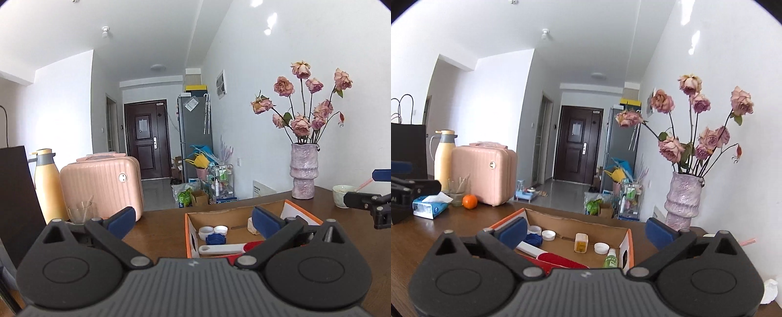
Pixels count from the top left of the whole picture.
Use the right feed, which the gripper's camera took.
farther from camera (the pink case @ column 484, row 173 vs the small yellow bottle @ column 581, row 241):
The pink case
closer one (point column 606, row 192, the green spray bottle @ column 611, row 260):
The green spray bottle @ column 611, row 260
distance camera to point column 467, row 93:
2.7 metres
point column 625, row 101 depth estimate:
3.1 metres
